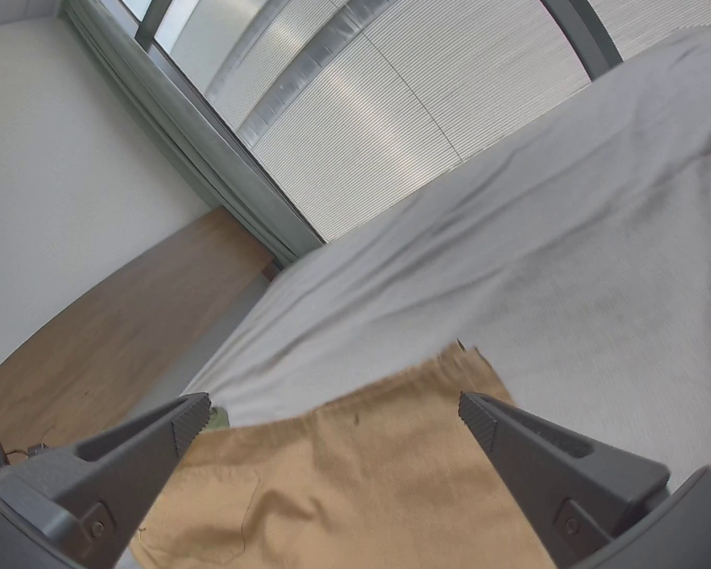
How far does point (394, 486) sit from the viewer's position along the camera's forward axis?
0.183 metres

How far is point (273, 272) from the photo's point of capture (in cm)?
133.0

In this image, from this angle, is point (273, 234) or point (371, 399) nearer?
point (371, 399)

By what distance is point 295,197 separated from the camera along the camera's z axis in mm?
1223

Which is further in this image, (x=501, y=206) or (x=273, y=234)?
(x=273, y=234)

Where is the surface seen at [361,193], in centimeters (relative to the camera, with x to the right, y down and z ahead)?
(2.9, -39.2, 112.1)

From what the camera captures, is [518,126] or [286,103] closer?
[518,126]

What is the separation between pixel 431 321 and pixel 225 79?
1387mm

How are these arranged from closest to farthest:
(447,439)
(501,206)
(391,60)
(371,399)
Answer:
(447,439) → (371,399) → (501,206) → (391,60)

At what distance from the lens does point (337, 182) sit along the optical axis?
1.125 metres

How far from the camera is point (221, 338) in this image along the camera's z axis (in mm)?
992

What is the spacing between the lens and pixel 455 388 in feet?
0.723

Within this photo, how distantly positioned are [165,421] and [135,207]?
4.310 ft

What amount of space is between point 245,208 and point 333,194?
0.428 metres

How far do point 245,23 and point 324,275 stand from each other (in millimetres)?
1174

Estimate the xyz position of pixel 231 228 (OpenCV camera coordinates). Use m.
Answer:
(-0.608, -0.272, 1.219)

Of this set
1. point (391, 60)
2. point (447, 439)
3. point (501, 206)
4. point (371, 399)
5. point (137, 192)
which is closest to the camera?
point (447, 439)

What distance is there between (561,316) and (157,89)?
1.597 meters

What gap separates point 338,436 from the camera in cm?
25.9

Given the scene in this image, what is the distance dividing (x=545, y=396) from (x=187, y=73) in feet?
5.710

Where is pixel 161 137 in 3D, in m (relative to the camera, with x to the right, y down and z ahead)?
(-0.975, -0.728, 1.029)

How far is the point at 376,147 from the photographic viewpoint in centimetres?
99.7

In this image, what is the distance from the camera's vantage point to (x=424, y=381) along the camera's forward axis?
0.816 feet
